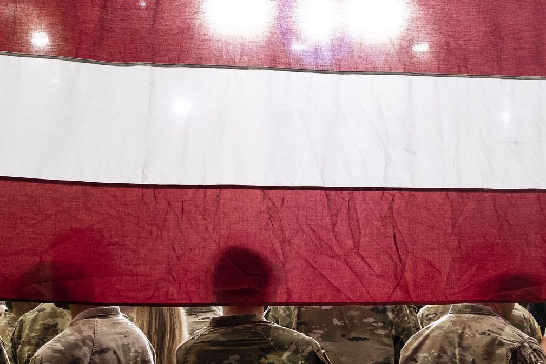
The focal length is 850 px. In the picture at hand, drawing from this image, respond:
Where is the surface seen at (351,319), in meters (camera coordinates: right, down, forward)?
(0.43, 0.77, 4.74)

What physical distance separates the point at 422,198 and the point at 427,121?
0.94ft

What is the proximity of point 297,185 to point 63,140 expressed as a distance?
83 cm

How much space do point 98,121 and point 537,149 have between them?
5.25 ft

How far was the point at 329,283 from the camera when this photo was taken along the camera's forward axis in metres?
2.98

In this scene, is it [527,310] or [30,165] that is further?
[527,310]

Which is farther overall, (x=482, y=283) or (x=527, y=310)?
(x=527, y=310)

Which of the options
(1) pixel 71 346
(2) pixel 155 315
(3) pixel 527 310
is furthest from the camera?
(3) pixel 527 310

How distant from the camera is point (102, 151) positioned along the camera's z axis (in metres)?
2.91

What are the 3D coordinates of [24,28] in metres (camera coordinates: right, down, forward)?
(-0.87, -0.53, 2.92)

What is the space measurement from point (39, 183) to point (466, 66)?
5.27 feet

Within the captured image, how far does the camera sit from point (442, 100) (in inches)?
123

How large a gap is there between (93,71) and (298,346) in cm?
145

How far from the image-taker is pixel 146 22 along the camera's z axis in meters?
3.00

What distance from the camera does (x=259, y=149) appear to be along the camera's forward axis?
3001 millimetres

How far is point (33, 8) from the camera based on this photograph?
2.94 metres

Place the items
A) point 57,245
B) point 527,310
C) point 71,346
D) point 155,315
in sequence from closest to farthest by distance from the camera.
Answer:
point 57,245 < point 71,346 < point 155,315 < point 527,310

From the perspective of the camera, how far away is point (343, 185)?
304 cm

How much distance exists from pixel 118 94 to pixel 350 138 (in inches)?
33.1

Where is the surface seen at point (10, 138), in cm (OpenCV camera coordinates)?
(-90, -15, 286)

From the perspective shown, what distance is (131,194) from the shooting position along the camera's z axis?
9.59 feet

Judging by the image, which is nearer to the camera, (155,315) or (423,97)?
(423,97)

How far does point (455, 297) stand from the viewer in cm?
303
